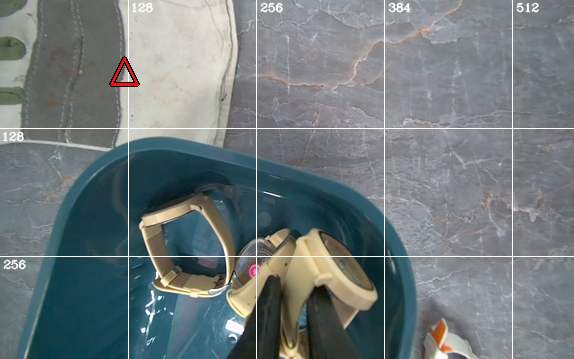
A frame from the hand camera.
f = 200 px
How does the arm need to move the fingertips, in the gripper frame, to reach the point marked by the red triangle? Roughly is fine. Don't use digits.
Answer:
left thirteen centimetres, up eight centimetres, forward eleven centimetres
